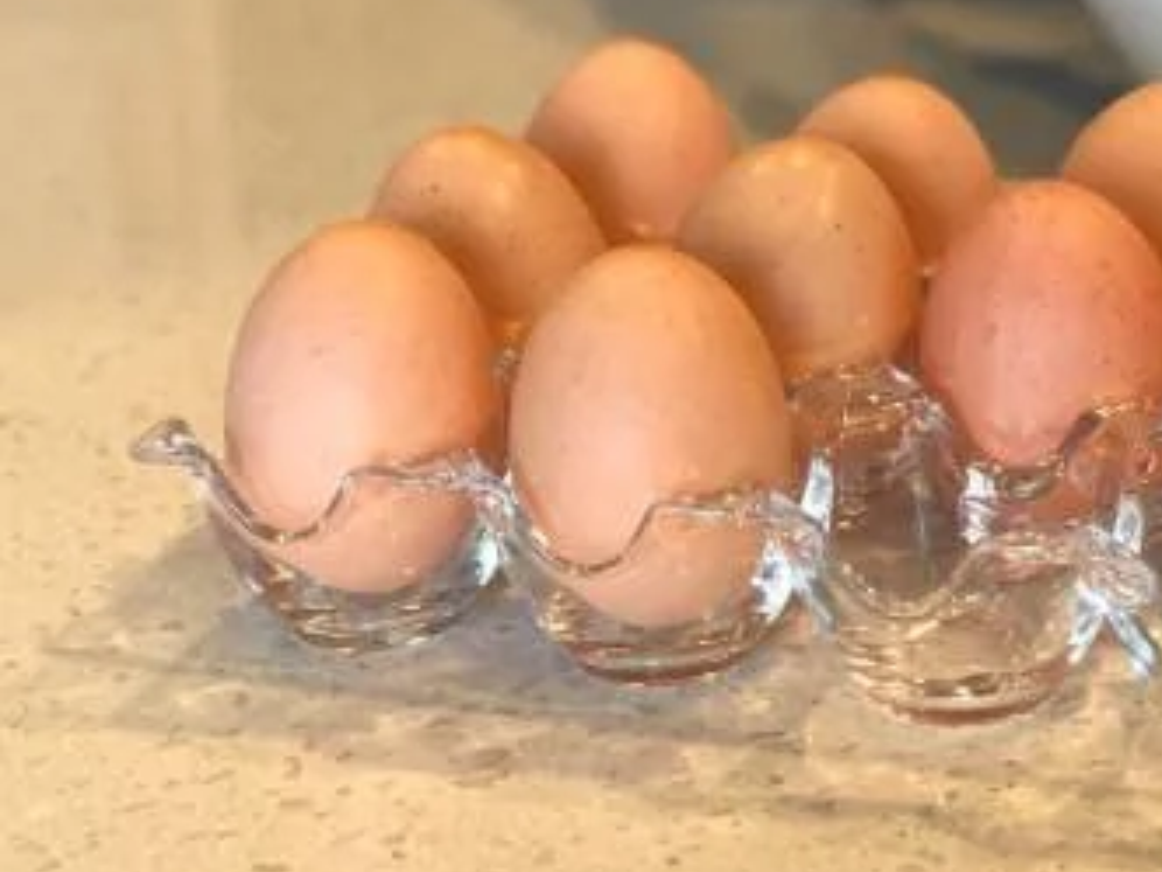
Q: Work out how far the brown egg at column 362, row 400 is from the camera's viewpoint.
A: 29.1 inches
Q: Measure the width of the brown egg at column 362, row 400 from the image.
A: 1.8 inches
Q: What's the camera depth reading for the clear acrylic egg tray?
A: 28.5 inches
